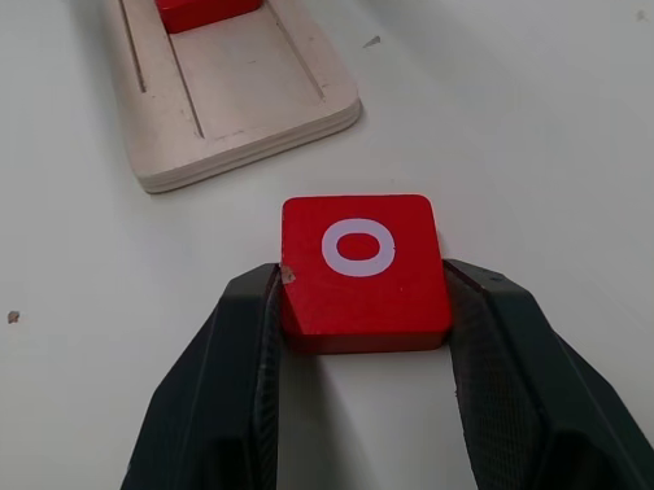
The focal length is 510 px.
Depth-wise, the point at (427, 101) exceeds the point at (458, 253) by three centimetres.
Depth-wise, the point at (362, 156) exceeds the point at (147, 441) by eight centimetres.
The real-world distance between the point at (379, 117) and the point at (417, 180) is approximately three centimetres.
